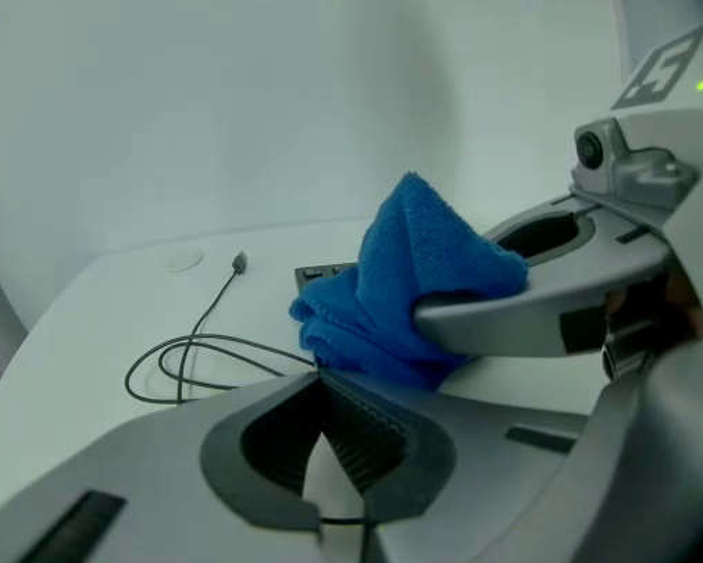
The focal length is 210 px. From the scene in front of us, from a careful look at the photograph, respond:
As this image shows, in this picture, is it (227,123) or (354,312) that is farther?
(227,123)

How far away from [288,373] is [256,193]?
284mm

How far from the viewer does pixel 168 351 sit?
14.2 centimetres

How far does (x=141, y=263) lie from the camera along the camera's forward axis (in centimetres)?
23.1

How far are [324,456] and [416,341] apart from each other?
0.345 feet

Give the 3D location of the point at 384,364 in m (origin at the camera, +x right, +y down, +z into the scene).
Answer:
(0.015, 0.038, 0.093)

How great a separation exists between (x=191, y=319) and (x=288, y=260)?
0.142m

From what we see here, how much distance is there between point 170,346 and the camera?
0.474 feet

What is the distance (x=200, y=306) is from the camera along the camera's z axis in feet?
0.627

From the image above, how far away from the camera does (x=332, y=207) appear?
371 mm

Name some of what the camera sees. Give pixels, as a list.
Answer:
- looped black cable (189, 359)

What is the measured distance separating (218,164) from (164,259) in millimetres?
172

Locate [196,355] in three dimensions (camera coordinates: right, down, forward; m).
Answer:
(-0.131, 0.067, 0.148)

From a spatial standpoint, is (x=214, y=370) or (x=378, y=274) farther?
(x=214, y=370)

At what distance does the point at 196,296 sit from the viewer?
201mm

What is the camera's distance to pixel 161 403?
108 mm

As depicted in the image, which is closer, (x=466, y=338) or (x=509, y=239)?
(x=466, y=338)

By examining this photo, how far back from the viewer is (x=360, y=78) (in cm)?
26.0
